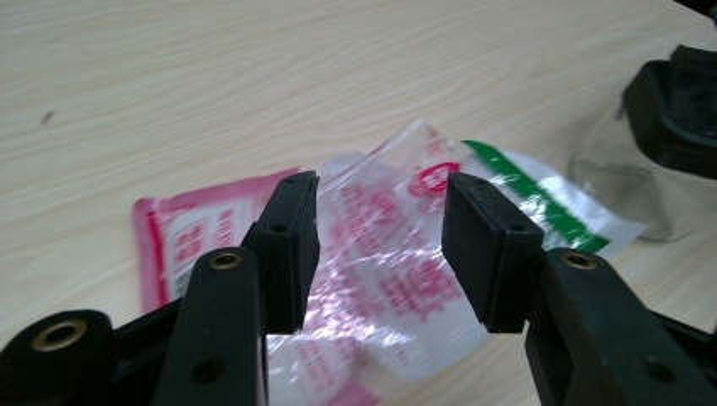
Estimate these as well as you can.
[INFO] bag visible: Yes.
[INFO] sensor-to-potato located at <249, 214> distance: Not in this picture.
